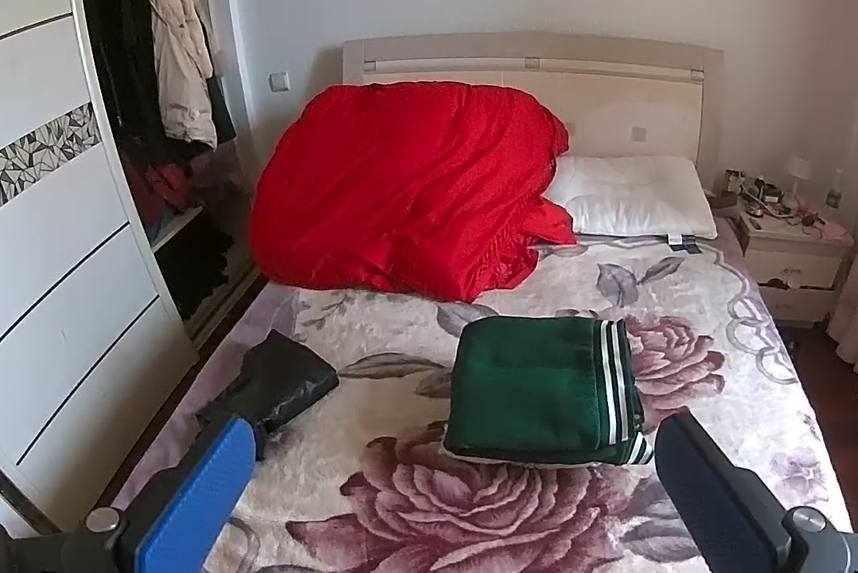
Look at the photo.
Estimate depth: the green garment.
0.56 metres

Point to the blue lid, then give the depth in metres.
blue lid not found

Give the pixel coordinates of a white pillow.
(639,203)

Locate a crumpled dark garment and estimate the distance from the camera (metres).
(276,379), 0.69 metres

